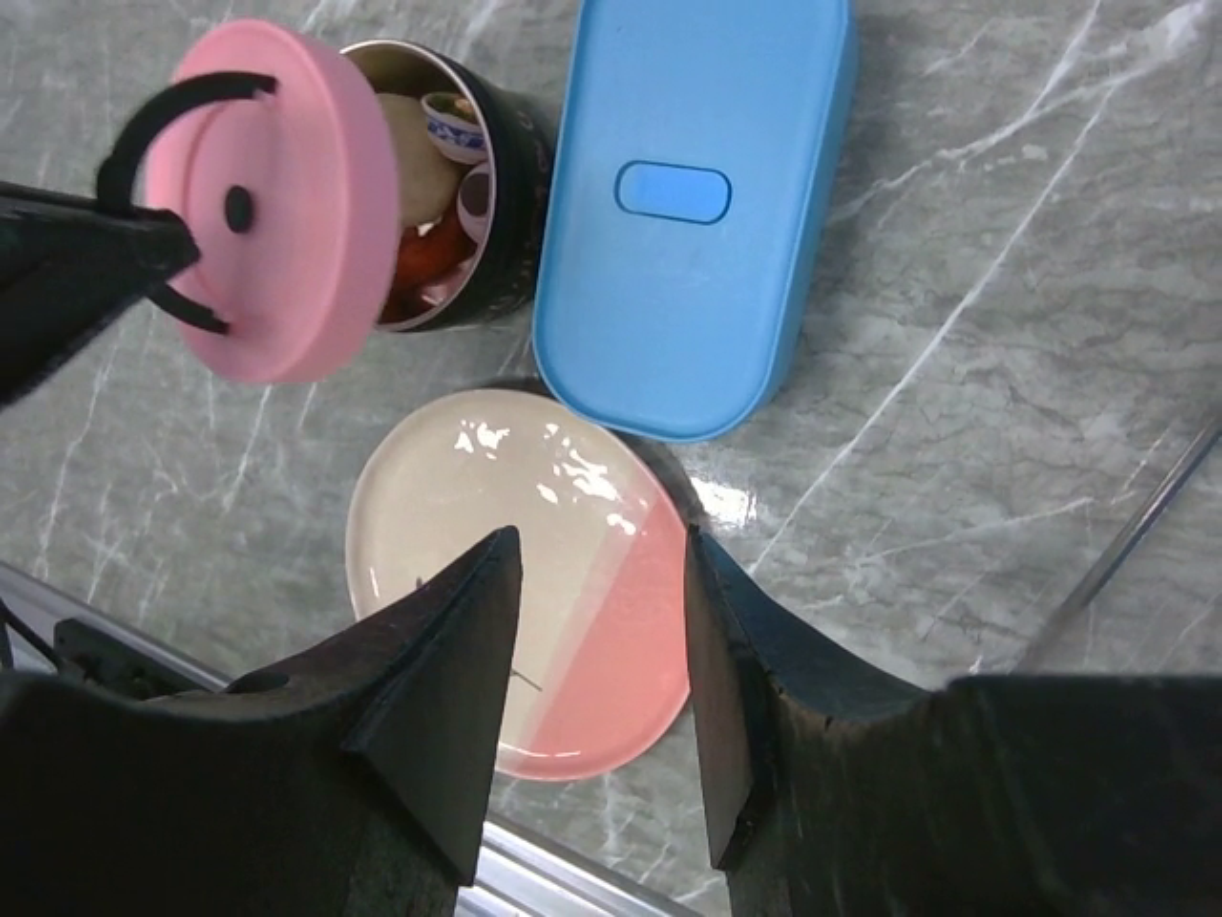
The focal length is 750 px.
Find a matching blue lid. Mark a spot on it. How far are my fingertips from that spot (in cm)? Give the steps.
Where the fingertips would meet: at (597, 548), depth ≈ 14.9 cm
Matching blue lid: at (707, 106), depth ≈ 27.4 cm
Ahead = object depth − fingertip depth = 27.4 − 14.9 = 12.5 cm
Right of the fingertips ≈ 3.5 cm
Down from the fingertips ≈ -14.6 cm
Distance = √(ahead² + right² + down²) = √(12.5² + 3.5² + (-14.6)²) = 19.5 cm
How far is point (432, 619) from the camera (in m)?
0.097
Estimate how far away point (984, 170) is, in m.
0.286
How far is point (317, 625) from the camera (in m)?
0.463
